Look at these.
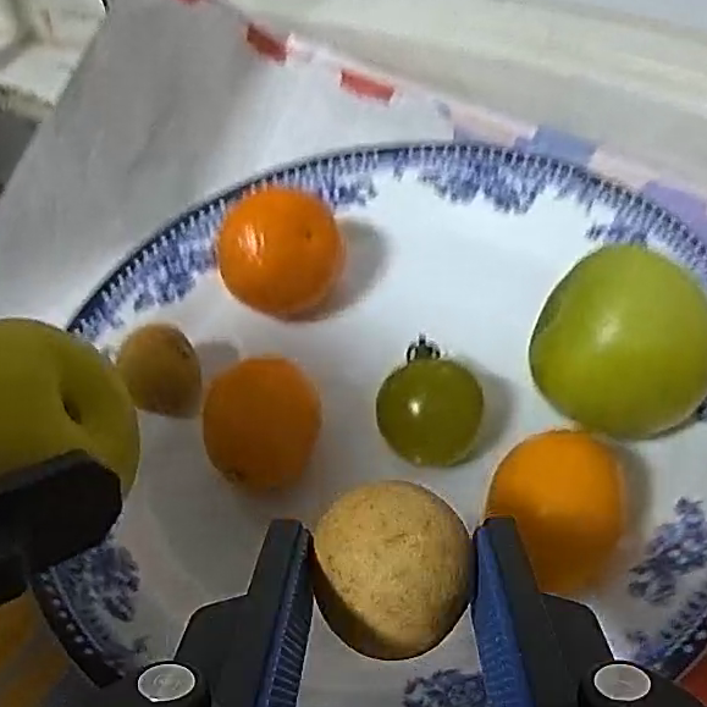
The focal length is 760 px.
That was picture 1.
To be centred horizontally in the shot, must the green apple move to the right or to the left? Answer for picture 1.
left

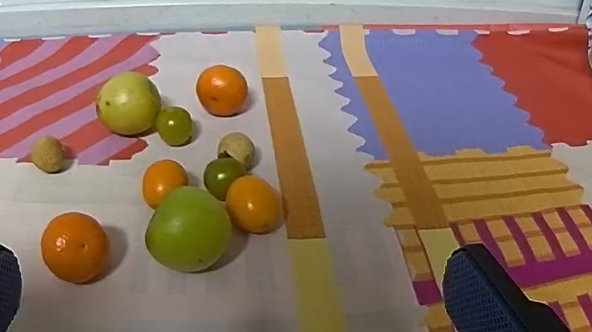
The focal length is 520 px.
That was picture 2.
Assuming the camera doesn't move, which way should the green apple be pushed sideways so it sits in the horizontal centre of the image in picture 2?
right

